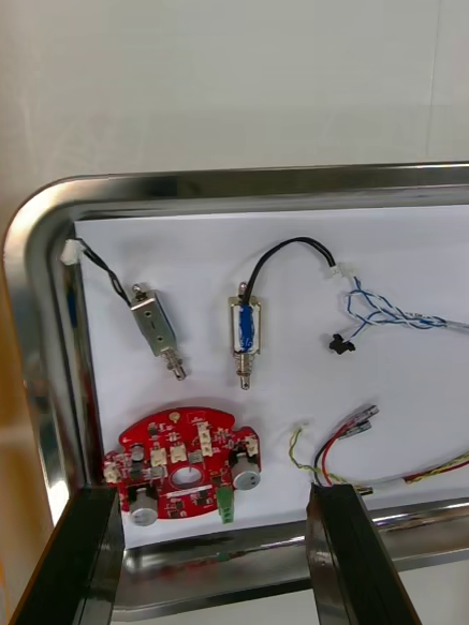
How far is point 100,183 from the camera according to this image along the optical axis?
0.178 meters

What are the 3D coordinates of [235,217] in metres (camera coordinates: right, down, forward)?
(0.000, -0.050, 0.220)

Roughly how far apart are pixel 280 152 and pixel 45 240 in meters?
0.124

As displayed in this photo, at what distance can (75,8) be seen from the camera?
0.589 feet

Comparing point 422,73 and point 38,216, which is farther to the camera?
point 422,73

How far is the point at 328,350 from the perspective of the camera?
0.838ft

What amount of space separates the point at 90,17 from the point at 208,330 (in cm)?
16.1

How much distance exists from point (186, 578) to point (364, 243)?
9.15 inches

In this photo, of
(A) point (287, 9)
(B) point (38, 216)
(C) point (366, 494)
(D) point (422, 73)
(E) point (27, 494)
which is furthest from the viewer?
(C) point (366, 494)

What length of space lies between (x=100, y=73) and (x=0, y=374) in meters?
0.162

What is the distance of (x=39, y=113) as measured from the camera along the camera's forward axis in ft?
0.619

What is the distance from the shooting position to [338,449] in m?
0.280

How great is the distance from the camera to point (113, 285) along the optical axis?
21.7 centimetres

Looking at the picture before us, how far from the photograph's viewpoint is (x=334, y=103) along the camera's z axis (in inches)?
8.46

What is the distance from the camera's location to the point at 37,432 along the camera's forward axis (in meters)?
0.207

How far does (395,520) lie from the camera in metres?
0.302

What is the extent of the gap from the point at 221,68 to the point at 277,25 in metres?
0.034

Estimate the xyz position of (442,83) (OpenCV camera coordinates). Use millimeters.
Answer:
(111, -123, 224)

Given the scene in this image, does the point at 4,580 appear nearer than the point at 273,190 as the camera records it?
No

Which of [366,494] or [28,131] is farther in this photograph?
[366,494]

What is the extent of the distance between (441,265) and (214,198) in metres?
0.150

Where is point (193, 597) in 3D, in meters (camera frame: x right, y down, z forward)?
(-0.025, 0.174, 0.259)

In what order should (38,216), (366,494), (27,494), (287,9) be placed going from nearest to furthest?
(38,216), (287,9), (27,494), (366,494)
